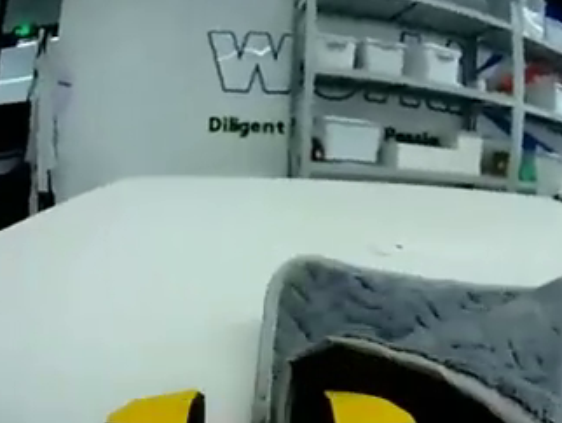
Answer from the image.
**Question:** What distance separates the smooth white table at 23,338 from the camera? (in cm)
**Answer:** roughly 17.4 centimetres

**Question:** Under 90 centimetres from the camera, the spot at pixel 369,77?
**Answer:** no

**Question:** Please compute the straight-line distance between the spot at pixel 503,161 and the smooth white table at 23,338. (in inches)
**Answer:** roughly 120.3 inches

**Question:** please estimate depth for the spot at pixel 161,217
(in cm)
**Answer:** roughly 48.1 centimetres

